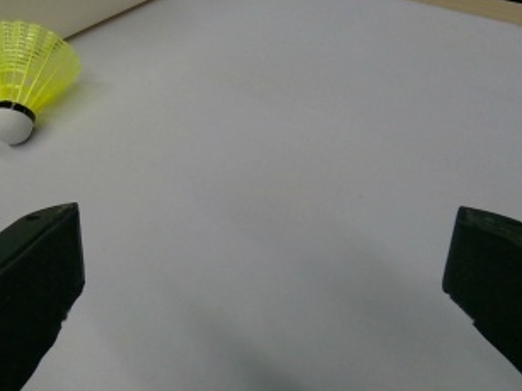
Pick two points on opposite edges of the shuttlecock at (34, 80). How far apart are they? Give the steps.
Physical span ≈ 6.8 cm
Edges: (34, 24), (34, 121)
Span in pixels = 121 - 24 = 97 px
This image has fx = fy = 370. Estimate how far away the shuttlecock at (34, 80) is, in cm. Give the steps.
Distance from the camera = focal length · physical span / span in pixels = 370 · 6.8 / 97 = 25.9 cm
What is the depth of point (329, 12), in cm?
35.2
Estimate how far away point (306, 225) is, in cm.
19.4
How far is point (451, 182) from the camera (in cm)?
20.1
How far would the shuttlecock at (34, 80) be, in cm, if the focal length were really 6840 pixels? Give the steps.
Distance from the camera = focal length · physical span / span in pixels = 6840 · 6.8 / 97 = 479.5 cm
